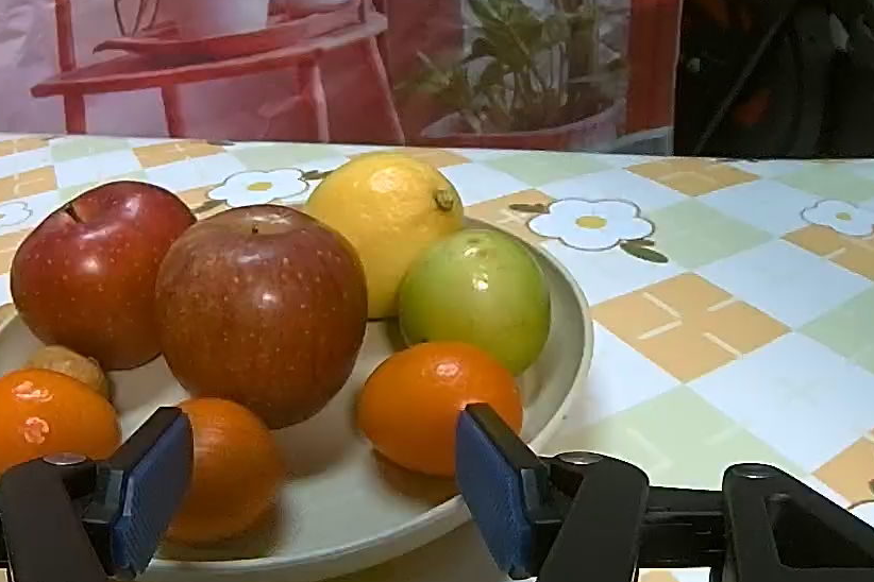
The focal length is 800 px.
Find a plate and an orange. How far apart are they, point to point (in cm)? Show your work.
Plate: at (351, 512), depth ≈ 19.6 cm
Orange: at (410, 401), depth ≈ 19.3 cm
Difference across the image ≈ 3.3 cm
Depth difference = 19.6 - 19.3 = 0.3 cm
Distance = sqrt(difference across the image^2 + depth difference^2) = sqrt(3.3^2 + 0.3^2) = 3.3 cm
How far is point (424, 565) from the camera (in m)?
0.180
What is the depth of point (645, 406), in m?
0.221
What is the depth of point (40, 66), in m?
0.906
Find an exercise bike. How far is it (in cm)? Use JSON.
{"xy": [794, 56], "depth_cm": 101.8}
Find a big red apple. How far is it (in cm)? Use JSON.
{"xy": [85, 267], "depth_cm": 23.9}
